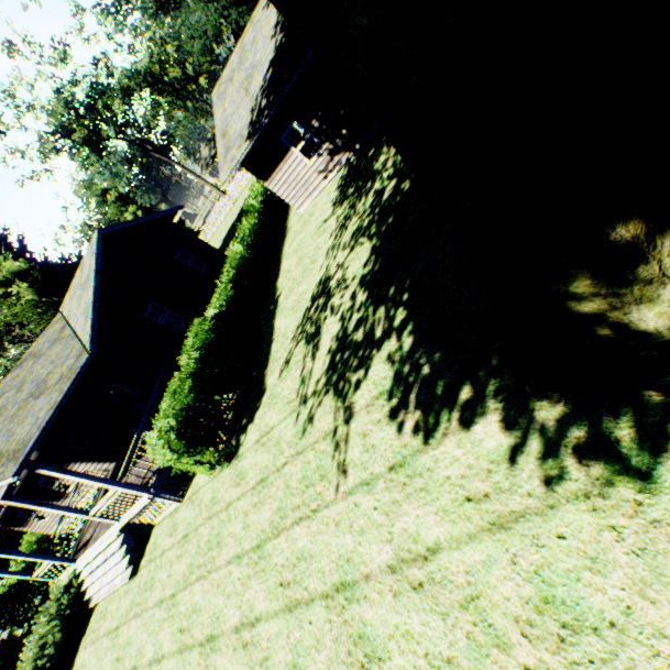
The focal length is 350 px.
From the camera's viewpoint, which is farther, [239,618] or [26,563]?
[26,563]

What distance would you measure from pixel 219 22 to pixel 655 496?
59.8 metres

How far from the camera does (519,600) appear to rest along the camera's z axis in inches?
135

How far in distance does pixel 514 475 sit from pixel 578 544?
85cm

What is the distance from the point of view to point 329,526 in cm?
594

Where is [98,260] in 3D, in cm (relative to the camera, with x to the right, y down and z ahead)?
(-975, -308, 1472)

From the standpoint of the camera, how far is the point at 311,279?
39.3 feet

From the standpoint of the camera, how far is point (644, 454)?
3.23 m

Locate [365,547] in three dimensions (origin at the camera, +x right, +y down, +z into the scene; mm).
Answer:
(460, 3154, 5166)

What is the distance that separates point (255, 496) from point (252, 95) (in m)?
14.6

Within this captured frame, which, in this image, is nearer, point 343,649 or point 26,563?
point 343,649

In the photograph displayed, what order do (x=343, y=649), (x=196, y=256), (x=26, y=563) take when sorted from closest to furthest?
(x=343, y=649), (x=196, y=256), (x=26, y=563)

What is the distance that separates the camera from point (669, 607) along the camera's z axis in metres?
2.68

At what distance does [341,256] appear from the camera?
1095 cm

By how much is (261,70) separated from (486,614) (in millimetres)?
17378

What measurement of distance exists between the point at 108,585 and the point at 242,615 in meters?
9.90

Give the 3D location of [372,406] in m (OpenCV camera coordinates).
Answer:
(0.70, 1.34, 6.54)

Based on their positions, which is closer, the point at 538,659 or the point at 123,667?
the point at 538,659

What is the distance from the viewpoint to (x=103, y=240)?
1630 centimetres

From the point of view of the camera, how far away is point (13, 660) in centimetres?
2042

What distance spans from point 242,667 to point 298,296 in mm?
9424

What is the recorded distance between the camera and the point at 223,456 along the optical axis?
32.7ft

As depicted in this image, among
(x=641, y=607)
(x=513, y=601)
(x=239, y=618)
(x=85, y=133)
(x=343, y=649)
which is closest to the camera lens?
(x=641, y=607)
